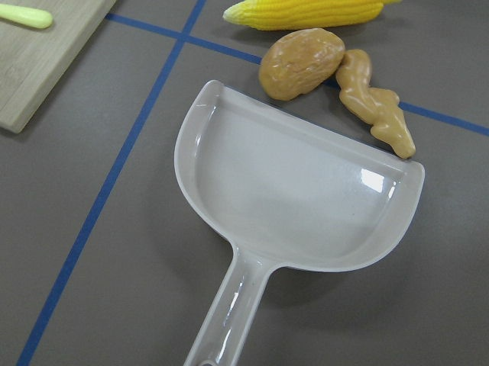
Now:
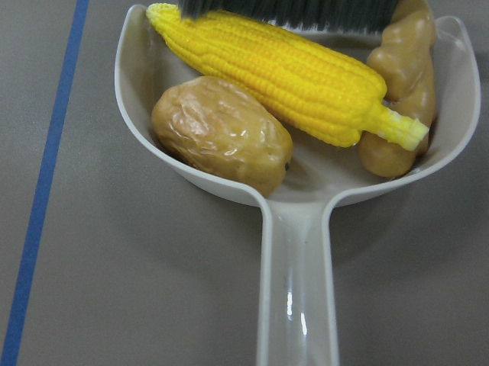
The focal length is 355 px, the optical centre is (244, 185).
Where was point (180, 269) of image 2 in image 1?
[176, 285]
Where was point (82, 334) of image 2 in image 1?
[99, 308]
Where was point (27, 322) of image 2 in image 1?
[66, 289]
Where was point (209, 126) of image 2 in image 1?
moved
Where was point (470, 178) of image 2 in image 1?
[395, 283]
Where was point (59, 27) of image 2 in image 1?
[144, 84]
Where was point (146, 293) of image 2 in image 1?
[149, 294]
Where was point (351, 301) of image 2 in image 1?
[284, 343]
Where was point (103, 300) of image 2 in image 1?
[120, 289]
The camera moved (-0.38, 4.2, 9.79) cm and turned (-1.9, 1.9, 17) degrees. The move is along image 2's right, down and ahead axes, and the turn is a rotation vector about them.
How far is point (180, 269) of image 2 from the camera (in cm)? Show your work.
In image 1: (176, 285)
Lens distortion: small
With the camera's turn undone = (176, 285) rotated by (1.9, -1.9, -17) degrees = (195, 290)
Shift in y = 290 - 269 = 21 px
Pixels from centre = 290 - 185 = 105 px
Depth = (focal length * move down - pixels from centre * move ahead) / shift = (355 * 4.2 - 105 * 9.79) / 21 = (1491 - 1027.95) / 21 = 463.05 / 21 = 22.1 cm
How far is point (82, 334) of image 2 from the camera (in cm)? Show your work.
In image 1: (99, 308)
Lens distortion: small
With the camera's turn undone = (99, 308) rotated by (1.9, -1.9, -17) degrees = (128, 335)
Shift in x = 128 - 82 = 46 px
Pixels from centre = 128 - 244 = -116 px
Depth = (focal length * move right - pixels from centre * move ahead) / shift = (355 * (-0.38) - (-116) * 9.79) / 46 = (-134.9 - (-1135.64)) / 46 = 1000.74 / 46 = 21.8 cm
